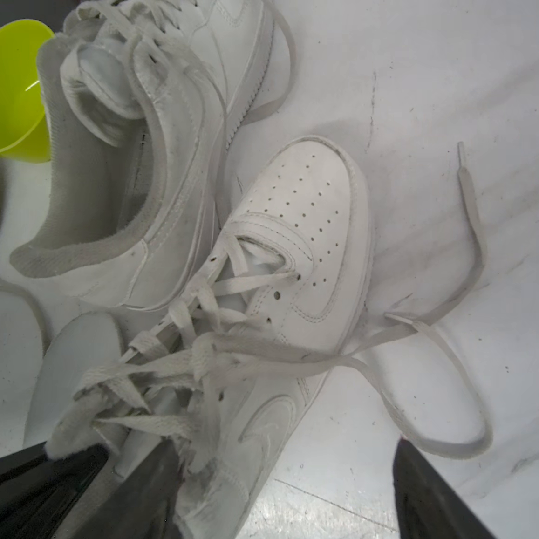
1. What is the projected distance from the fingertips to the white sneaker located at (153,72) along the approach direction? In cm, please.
12.3cm
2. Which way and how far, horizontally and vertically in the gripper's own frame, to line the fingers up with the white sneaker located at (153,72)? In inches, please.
2.7in left, 4.1in up
